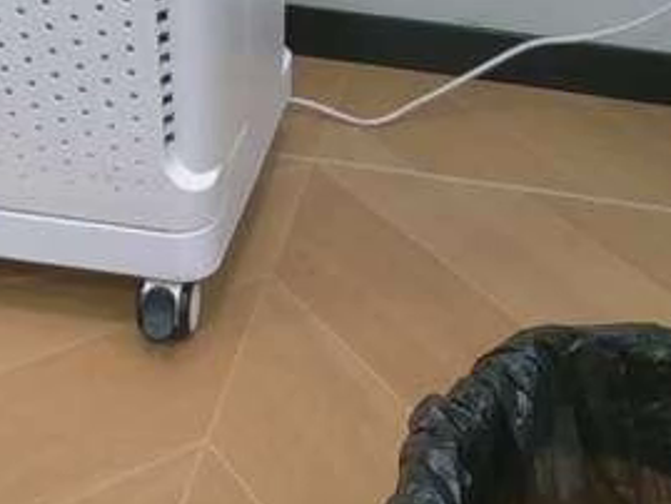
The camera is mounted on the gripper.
Compute the depth of the spot at pixel (165, 445) in camera coordinates. Report lengths in centimetres. Spell it out.
sixty-seven centimetres
Tell me: the spot at pixel (160, 195) or the spot at pixel (592, 273), which is nearer the camera?
the spot at pixel (160, 195)
Distance of the spot at pixel (108, 485) relative to the spot at pixel (160, 195) (centimetres)? Spell it out.
twenty centimetres
